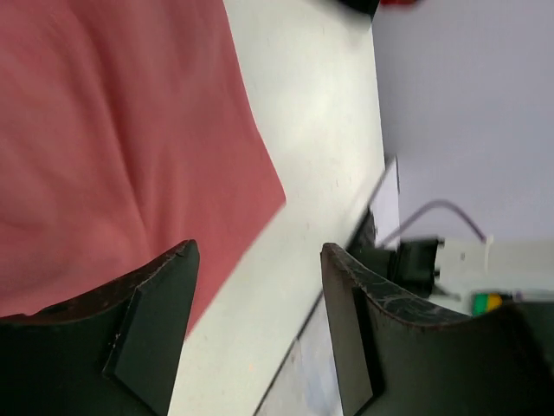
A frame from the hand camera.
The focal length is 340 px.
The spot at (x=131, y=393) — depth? Around 8.2 centimetres.
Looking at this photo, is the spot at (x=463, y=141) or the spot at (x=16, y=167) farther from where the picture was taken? The spot at (x=463, y=141) is deeper.
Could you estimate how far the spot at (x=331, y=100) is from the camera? 44.7 centimetres or so.
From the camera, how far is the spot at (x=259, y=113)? The depth is 31.1 centimetres.
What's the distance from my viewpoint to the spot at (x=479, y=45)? I'd estimate 55.1 centimetres.
